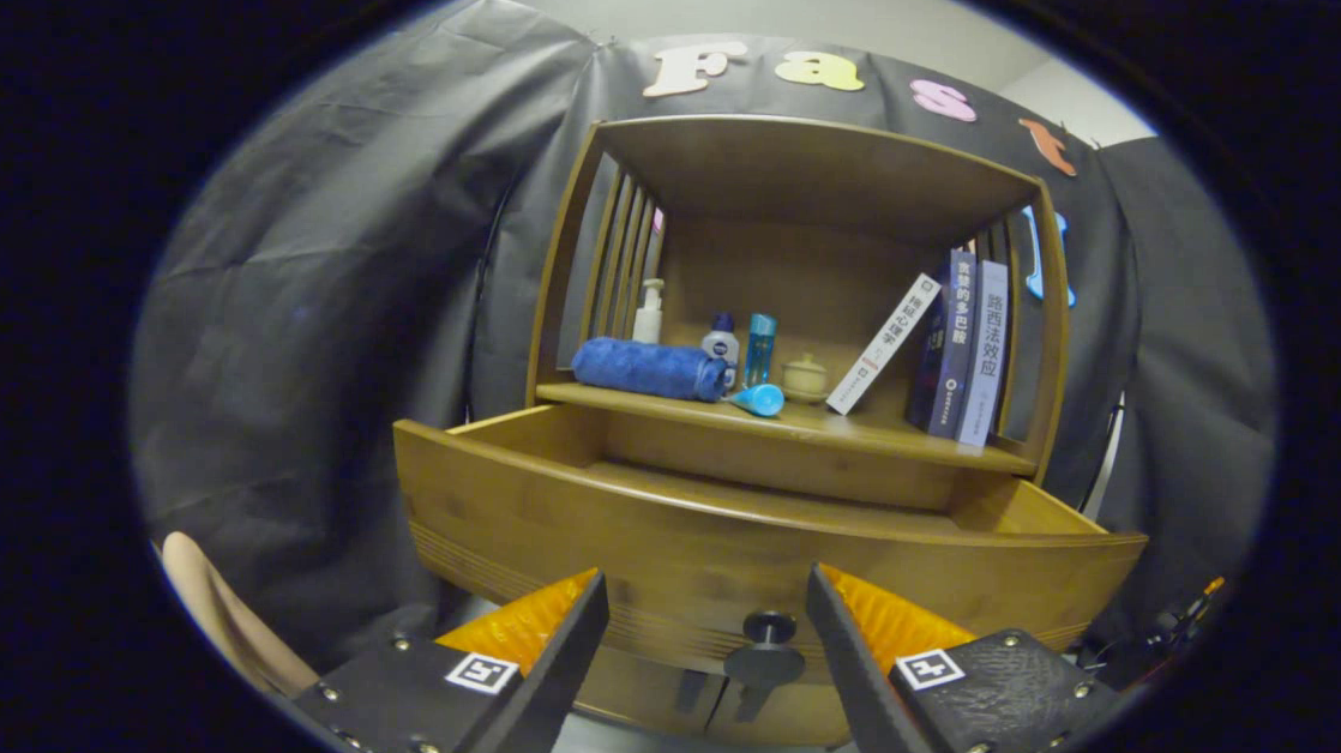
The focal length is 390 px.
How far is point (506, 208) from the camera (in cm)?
64.6
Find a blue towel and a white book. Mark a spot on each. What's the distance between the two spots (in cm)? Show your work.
Blue towel: at (663, 371), depth ≈ 41.3 cm
White book: at (988, 343), depth ≈ 36.1 cm
Offset in the image plane ≈ 37.1 cm
Depth offset = 41.3 - 36.1 = 5.2 cm
Total distance = √(offset in the image plane² + depth offset²) = √(37.1² + 5.2²) = 37.5 cm
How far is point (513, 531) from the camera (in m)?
0.188
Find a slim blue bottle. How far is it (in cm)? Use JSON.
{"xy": [765, 325], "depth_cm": 57.6}
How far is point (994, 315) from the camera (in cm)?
35.3
